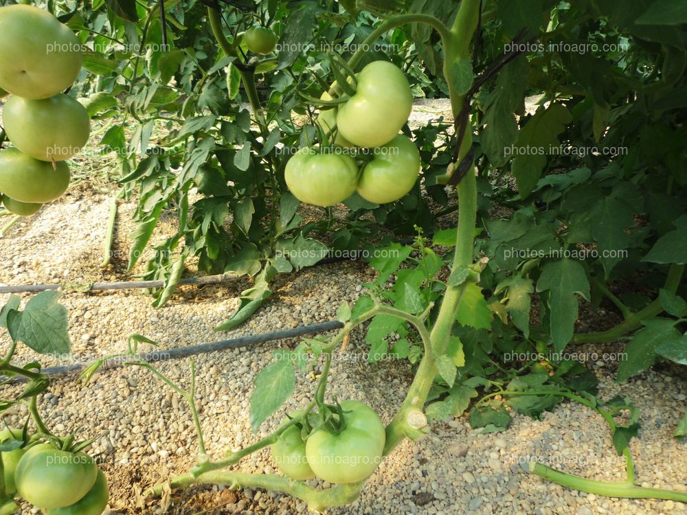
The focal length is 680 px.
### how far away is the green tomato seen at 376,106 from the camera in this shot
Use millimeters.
Estimated at 532 millimeters.

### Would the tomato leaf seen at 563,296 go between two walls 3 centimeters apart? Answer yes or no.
No

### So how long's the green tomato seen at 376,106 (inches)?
I'd guess 2.7 inches.

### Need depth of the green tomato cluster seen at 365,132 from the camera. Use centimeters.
Maybe 54.2 centimeters.

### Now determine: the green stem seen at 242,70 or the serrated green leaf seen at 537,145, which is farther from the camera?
The green stem is further.

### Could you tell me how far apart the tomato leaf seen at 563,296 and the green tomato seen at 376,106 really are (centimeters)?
It comes to 40.7 centimeters.

